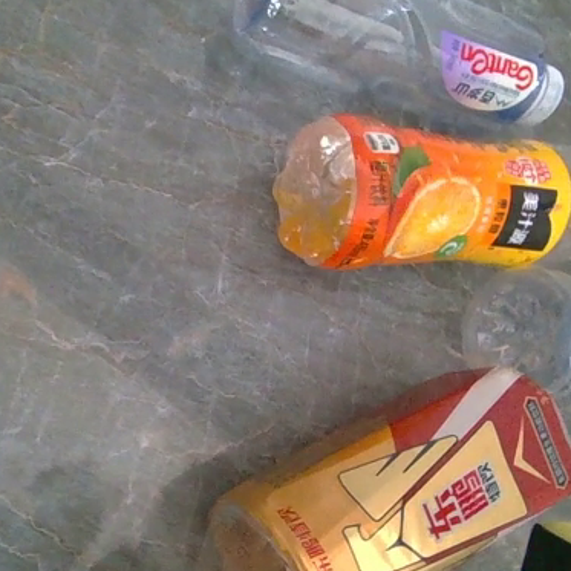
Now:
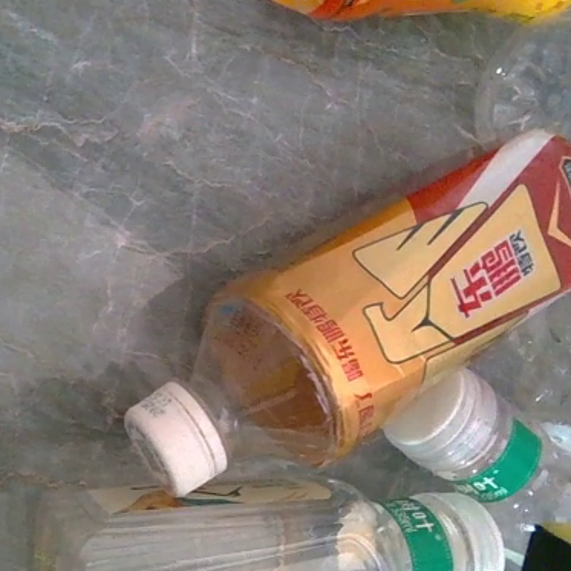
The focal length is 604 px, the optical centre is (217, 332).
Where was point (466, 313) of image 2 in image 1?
[436, 535]
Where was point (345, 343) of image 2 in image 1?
[325, 560]
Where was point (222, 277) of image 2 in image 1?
[230, 476]
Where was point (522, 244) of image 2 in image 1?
[490, 473]
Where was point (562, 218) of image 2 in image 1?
[527, 450]
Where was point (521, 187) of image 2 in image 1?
[488, 423]
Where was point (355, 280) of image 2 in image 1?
[338, 502]
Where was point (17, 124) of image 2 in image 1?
[71, 344]
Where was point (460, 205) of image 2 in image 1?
[433, 437]
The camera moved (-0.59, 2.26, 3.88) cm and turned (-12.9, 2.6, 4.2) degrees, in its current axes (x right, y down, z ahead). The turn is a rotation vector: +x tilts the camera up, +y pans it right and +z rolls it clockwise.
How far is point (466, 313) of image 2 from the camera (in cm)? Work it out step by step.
In image 1: (436, 535)
Lens distortion: small
Without the rotation = (436, 535) rotated by (12.9, -2.6, -4.2) degrees = (405, 376)
Shift in y = 376 - 313 = 63 px
Pixels from centre = 376 - 332 = 44 px
Depth = (focal length × move down - pixels from centre × move ahead) / shift = (604 × 2.26 - 44 × 3.88) / 63 = (1365.04 - 170.72) / 63 = 1194.32 / 63 = 19.0 cm
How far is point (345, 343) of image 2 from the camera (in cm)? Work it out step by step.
In image 1: (325, 560)
Lens distortion: small
Without the rotation = (325, 560) rotated by (12.9, -2.6, -4.2) degrees = (302, 407)
Shift in y = 407 - 343 = 64 px
Pixels from centre = 407 - 332 = 75 px
Depth = (focal length × move down - pixels from centre × move ahead) / shift = (604 × 2.26 - 75 × 3.88) / 64 = (1365.04 - 291) / 64 = 1074.04 / 64 = 16.8 cm
